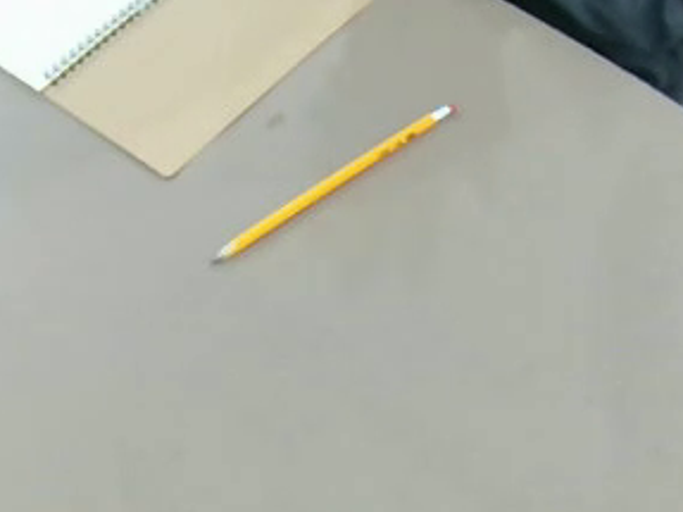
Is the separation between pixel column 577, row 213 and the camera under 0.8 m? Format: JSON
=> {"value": true}
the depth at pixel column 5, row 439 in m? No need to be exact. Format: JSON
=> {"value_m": 0.46}
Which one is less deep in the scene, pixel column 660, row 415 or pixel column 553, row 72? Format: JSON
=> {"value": "pixel column 660, row 415"}
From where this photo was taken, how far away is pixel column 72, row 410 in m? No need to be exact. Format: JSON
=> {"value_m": 0.46}
